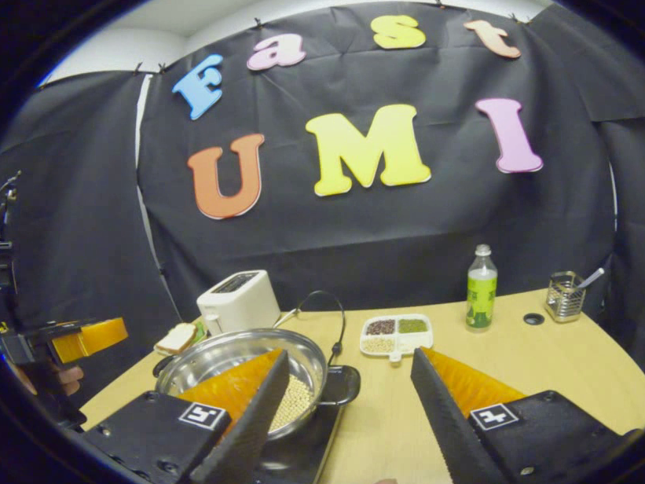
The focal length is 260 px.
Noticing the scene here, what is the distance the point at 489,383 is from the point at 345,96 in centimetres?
90.2

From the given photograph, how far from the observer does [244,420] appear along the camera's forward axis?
7.0 cm

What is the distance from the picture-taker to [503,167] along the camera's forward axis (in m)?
0.609

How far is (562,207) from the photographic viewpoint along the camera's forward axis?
55.3cm

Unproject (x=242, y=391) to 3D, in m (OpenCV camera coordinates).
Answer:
(-0.039, 0.076, 0.093)

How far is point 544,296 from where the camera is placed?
492 mm

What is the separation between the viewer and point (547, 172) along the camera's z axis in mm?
553

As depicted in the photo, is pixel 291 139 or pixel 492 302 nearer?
pixel 492 302

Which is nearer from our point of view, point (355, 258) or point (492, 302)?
point (492, 302)

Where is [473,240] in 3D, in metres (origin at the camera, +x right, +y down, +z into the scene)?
(0.463, -0.010, 0.685)

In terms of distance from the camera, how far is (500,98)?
55.8cm

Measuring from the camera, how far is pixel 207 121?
0.818m

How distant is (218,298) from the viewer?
52.7cm

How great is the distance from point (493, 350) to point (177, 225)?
1.131 m

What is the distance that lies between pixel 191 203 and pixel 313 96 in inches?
24.81

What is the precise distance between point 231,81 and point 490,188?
1046mm

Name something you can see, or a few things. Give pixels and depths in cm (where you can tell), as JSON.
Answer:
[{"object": "wire holder", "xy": [565, 297]}, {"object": "cooktop", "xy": [296, 470]}, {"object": "green bottle", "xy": [481, 287], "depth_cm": 43.0}]

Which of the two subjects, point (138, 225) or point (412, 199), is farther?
point (138, 225)
